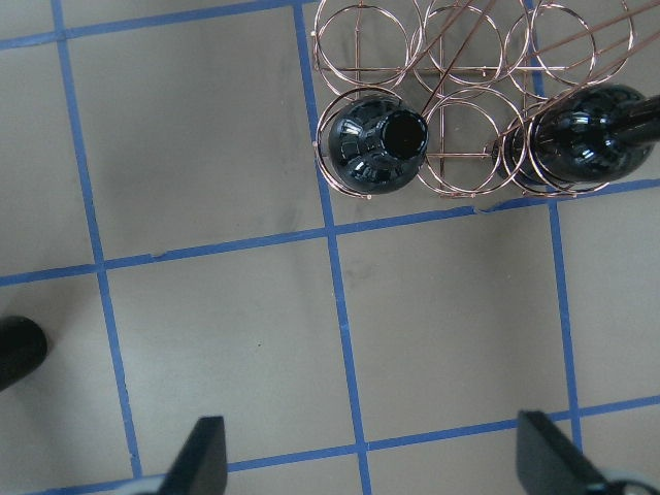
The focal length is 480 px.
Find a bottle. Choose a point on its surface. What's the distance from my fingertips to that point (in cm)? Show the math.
Where the fingertips would meet: pixel (367, 420), depth ≈ 16.0 cm
Bottle: pixel (376, 136), depth ≈ 25.9 cm
Forward = object depth - fingertip depth = 25.9 - 16.0 = 9.9 cm
Right of the fingertips ≈ 1.2 cm
Down from the fingertips ≈ -11.7 cm
Distance = sqrt(forward^2 + right^2 + down^2) = sqrt(9.9^2 + 1.2^2 + (-11.7)^2) = 15.4 cm
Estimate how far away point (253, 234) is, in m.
0.51
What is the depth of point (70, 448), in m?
0.52
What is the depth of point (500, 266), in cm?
51.6
